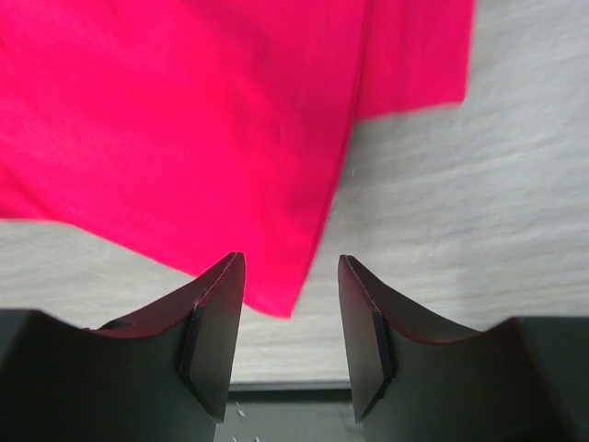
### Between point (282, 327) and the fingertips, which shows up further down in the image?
point (282, 327)

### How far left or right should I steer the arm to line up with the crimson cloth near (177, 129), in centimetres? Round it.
left: 5 centimetres

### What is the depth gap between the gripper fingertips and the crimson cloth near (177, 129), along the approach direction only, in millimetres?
55 millimetres

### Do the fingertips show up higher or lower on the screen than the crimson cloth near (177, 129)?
lower

